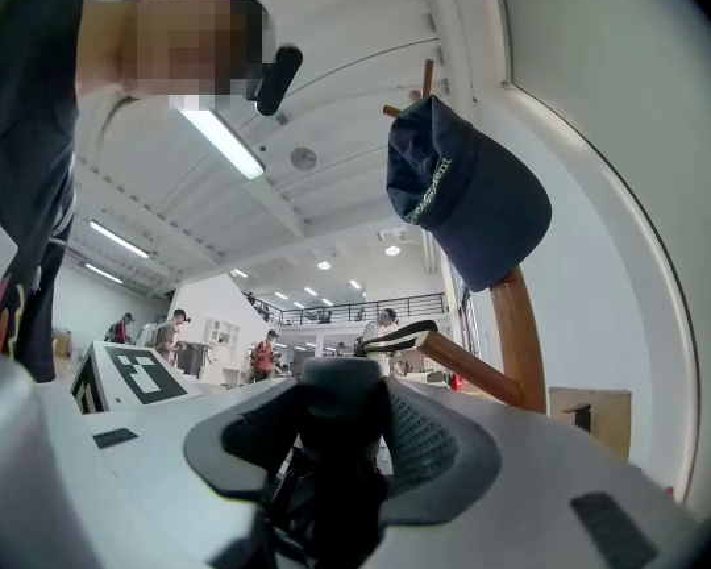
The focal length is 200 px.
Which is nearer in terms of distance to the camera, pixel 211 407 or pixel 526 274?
pixel 211 407

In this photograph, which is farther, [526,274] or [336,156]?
[336,156]

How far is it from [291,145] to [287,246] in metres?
1.410

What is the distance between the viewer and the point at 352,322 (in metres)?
4.762

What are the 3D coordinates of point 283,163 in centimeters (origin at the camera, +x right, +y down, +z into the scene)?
(-72.0, -123.7, 176.8)

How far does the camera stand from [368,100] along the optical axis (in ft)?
4.081

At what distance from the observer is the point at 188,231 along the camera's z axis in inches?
105.01

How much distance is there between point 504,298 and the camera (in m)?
0.147

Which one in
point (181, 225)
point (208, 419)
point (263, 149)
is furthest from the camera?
point (181, 225)

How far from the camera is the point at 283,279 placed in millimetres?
4407

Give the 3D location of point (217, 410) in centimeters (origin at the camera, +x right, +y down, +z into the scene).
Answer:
(-5.0, 4.7, 5.7)

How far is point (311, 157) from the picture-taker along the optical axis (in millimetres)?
1351

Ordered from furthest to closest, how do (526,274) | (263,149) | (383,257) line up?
1. (383,257)
2. (263,149)
3. (526,274)

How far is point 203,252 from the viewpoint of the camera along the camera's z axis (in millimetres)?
3050

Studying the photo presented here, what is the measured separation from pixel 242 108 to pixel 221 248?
8.730ft

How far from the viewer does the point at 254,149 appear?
1.572 m

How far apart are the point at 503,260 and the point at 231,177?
2565mm

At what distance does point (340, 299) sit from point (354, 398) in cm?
468.6

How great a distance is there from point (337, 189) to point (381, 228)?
0.687m

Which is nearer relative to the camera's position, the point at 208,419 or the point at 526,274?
the point at 208,419

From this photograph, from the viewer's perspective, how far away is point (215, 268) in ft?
11.038

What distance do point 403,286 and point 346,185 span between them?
11.395 ft

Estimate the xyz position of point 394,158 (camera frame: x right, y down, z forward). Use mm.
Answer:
(67, -208, 297)
